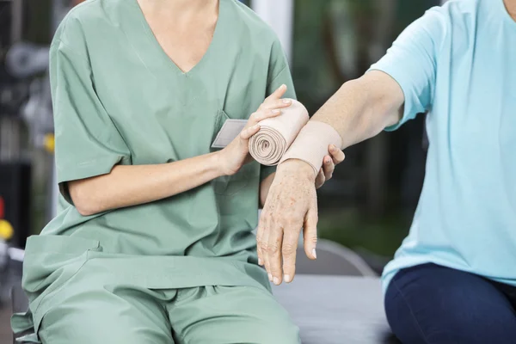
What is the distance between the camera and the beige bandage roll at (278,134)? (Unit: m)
1.65 m

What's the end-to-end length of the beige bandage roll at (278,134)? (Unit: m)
0.10 m

